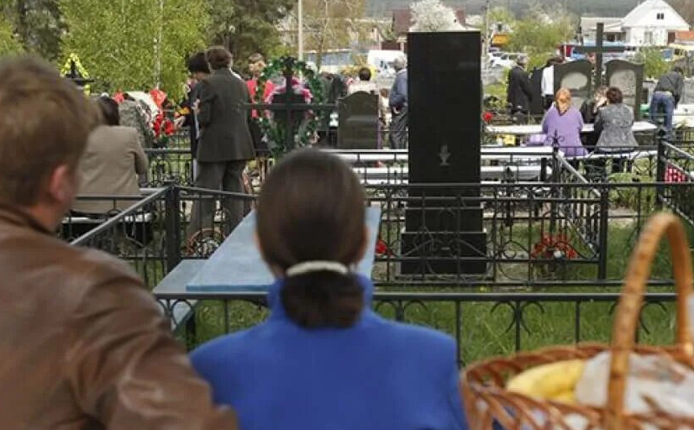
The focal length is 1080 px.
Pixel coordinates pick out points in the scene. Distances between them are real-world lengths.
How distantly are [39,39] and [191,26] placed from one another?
26.6 m

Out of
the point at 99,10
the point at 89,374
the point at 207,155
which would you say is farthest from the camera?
the point at 99,10

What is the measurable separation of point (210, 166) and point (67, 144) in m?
8.30

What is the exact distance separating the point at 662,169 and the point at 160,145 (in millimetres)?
6693

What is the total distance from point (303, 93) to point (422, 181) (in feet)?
7.89

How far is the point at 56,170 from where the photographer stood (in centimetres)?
183

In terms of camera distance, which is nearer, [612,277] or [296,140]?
[612,277]

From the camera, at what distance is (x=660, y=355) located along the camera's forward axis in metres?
1.77

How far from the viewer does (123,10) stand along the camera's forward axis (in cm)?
2120

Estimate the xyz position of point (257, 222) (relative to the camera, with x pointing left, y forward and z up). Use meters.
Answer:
(0.15, 1.84, -0.01)

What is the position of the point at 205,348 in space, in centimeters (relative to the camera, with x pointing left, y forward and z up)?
(25, 189, -24)

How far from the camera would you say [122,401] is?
1663 millimetres

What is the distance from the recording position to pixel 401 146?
52.0ft

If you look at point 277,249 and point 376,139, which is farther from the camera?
point 376,139

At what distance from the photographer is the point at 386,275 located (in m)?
8.39

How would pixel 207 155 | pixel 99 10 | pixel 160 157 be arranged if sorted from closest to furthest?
1. pixel 207 155
2. pixel 160 157
3. pixel 99 10

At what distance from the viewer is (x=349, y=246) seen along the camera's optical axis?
5.99 feet

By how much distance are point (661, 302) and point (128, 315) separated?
2.99 meters

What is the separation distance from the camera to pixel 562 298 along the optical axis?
157 inches

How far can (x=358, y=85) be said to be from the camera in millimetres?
25781

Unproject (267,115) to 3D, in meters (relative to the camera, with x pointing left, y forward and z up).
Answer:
(0.79, 10.69, 0.99)

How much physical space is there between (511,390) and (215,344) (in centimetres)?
56

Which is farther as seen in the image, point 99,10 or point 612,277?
point 99,10
